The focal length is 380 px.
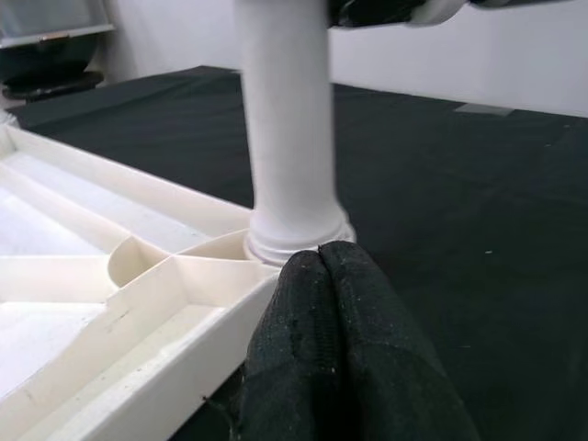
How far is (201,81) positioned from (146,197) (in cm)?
57.9

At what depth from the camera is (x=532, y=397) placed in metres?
0.160

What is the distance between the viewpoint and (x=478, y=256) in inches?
9.42

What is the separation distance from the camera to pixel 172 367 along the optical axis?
14.3cm

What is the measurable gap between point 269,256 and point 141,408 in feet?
0.305

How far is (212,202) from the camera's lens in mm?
262

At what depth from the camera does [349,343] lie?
0.205 ft

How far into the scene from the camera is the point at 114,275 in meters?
0.215

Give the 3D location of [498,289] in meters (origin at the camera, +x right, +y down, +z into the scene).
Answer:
(0.116, 0.040, 0.213)

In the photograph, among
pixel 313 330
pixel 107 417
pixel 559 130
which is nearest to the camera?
pixel 313 330

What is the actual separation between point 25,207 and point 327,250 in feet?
1.165

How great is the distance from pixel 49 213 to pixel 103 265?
149mm

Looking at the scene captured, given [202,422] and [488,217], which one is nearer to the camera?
[202,422]

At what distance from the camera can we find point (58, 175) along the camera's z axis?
1.289 feet

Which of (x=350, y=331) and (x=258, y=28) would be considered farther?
(x=258, y=28)

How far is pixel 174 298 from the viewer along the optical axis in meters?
0.203

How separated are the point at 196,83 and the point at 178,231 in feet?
2.065

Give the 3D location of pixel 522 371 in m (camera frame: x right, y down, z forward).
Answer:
(0.103, 0.069, 0.170)

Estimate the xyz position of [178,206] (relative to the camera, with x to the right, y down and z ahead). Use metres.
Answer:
(-0.090, -0.011, 0.287)

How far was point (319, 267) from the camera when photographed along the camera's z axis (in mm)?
81

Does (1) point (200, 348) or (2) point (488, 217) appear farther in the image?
(2) point (488, 217)

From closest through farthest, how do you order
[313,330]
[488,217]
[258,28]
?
[313,330]
[258,28]
[488,217]
